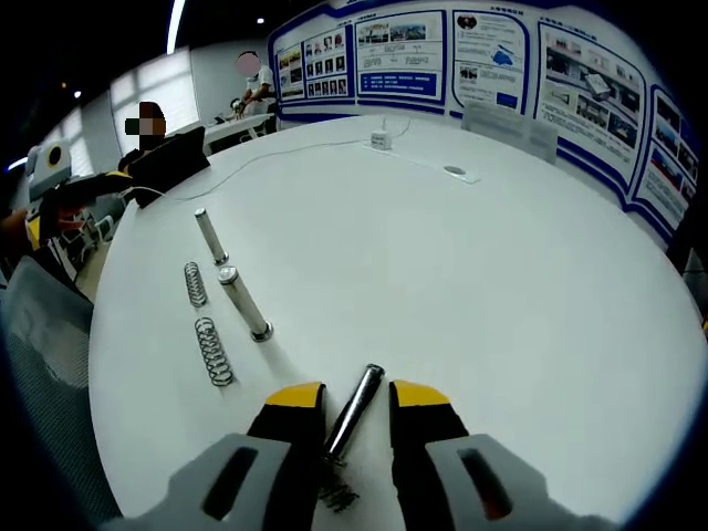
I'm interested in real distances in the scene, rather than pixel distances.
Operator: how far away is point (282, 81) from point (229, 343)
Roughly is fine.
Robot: About 4638 mm.
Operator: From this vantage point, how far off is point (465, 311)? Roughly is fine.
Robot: About 155 mm.
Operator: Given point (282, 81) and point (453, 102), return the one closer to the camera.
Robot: Point (453, 102).
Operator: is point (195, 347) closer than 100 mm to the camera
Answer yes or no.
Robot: No.
